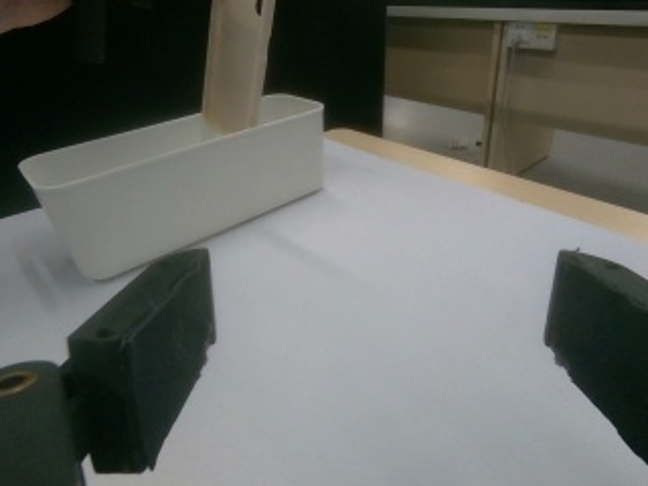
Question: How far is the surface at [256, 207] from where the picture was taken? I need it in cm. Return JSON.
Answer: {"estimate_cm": 44.8}

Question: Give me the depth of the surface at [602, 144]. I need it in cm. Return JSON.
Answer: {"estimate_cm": 220.2}

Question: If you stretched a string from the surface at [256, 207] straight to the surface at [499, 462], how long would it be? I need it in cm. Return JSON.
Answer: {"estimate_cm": 31.4}

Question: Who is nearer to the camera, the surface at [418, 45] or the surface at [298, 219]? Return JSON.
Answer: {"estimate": "surface at [298, 219]"}

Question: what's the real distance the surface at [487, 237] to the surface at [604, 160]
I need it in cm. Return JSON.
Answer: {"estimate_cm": 205.9}

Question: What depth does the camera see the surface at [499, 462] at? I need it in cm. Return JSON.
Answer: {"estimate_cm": 21.9}

